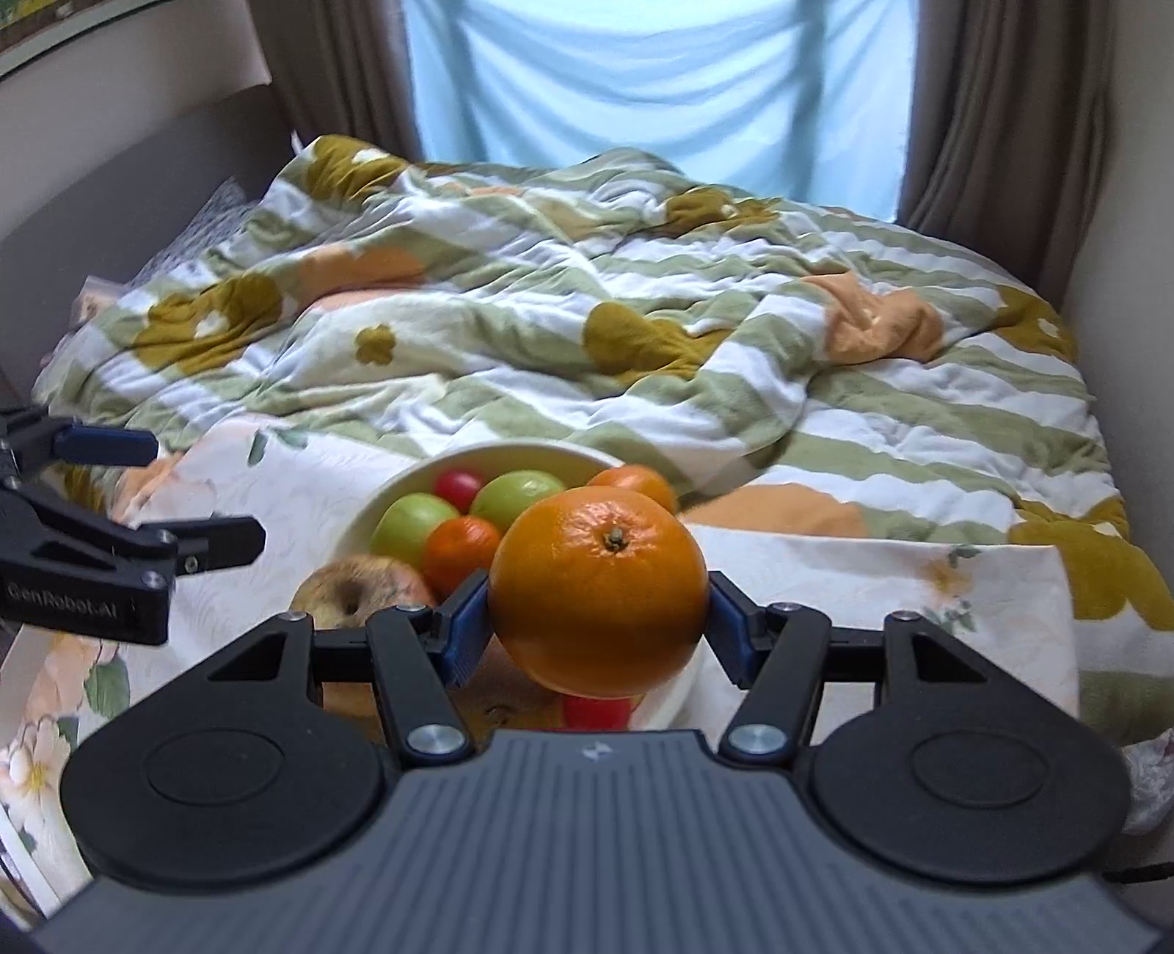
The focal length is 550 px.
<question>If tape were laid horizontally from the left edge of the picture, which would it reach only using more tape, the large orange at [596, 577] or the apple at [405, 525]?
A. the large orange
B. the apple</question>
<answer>A.</answer>
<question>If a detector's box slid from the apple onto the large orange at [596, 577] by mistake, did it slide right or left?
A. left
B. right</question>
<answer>B.</answer>
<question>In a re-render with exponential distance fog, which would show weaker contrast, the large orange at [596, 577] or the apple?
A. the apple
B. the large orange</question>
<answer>A.</answer>
